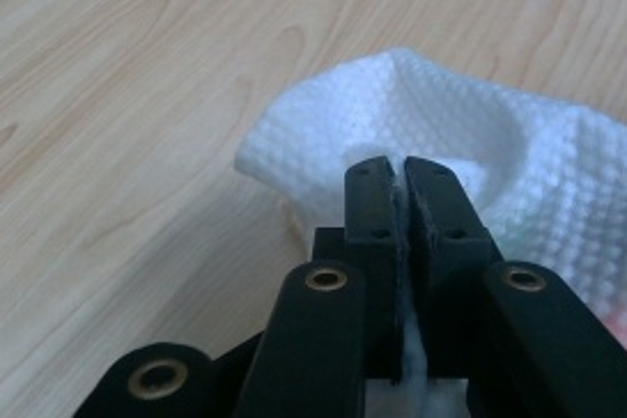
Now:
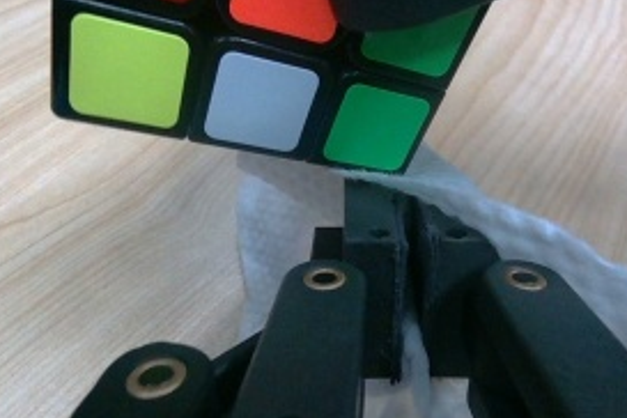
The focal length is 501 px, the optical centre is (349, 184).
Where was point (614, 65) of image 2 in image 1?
out of view
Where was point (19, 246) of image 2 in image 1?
[130, 251]
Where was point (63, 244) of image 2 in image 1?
[171, 246]
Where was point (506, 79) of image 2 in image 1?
[553, 46]
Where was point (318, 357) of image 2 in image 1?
on the gripper
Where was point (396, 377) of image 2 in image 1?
on the gripper
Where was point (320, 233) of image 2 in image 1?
on the gripper
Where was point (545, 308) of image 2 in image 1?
on the gripper
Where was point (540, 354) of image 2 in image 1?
on the gripper
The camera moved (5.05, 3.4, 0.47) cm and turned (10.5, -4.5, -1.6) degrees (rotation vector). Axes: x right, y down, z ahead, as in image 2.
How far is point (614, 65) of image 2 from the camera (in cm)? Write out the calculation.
Same point in image 1: out of view, so can't triangulate
Depth by eye ≈ 28.7 cm
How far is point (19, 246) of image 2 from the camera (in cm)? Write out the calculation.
Same point in image 1: (130, 251)
Lens distortion: small
With the camera's turn undone = (130, 251) rotated by (-10.5, 4.5, 1.6) degrees = (165, 338)
Disparity in x = 165 − 19 = 146 px
Pixels from centre = 165 − 349 = -184 px
Depth = (focal length × move right − pixels from centre × move ahead) / disparity = (501 × 5.05 − (-184) × 0.47) / 146 = (2530.05 − (-86.48)) / 146 = 2616.53 / 146 = 17.9 cm
